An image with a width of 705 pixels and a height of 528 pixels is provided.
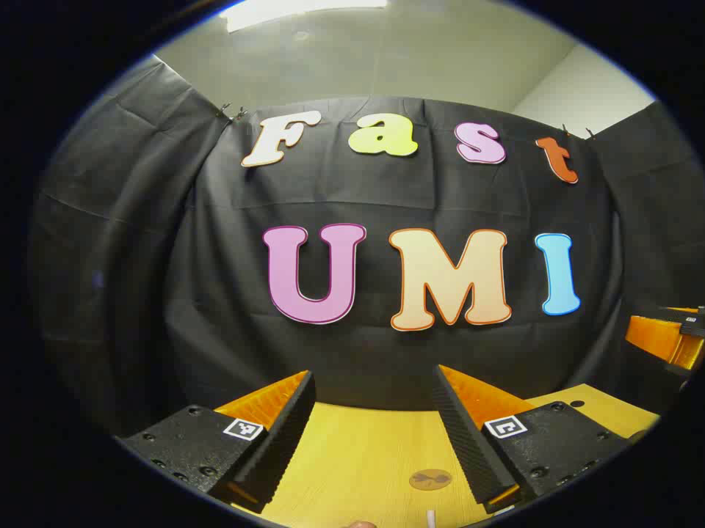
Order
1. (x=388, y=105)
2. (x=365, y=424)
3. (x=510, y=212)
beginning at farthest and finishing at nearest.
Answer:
(x=388, y=105)
(x=510, y=212)
(x=365, y=424)

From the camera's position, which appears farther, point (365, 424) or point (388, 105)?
point (388, 105)

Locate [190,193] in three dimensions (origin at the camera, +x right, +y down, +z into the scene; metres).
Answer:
(-0.578, -0.283, 0.650)

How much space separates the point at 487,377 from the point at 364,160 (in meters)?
0.795

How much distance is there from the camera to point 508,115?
1.896ft

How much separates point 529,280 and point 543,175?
1.362 feet

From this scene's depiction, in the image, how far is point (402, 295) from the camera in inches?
22.65

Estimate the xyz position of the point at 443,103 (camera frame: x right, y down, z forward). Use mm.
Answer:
(309, -670, 617)

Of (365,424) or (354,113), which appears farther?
(354,113)

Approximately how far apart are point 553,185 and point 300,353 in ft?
3.251

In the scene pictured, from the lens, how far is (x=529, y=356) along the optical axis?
47.3cm

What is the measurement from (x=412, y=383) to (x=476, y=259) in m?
0.427

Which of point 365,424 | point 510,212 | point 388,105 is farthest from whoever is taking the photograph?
point 388,105

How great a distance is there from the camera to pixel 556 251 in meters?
0.491

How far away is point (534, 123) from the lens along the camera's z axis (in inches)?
21.87

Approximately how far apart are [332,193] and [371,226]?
0.157m

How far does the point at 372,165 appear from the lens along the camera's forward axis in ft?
2.061

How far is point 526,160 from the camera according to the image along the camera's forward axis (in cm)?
55.0

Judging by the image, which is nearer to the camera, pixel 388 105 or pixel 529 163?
pixel 529 163

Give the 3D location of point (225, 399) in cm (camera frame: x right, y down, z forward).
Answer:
(-44.2, 50.5, 57.6)

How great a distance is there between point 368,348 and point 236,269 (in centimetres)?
45.0

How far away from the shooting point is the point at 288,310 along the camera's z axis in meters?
0.607

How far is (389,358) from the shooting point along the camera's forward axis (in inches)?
22.74
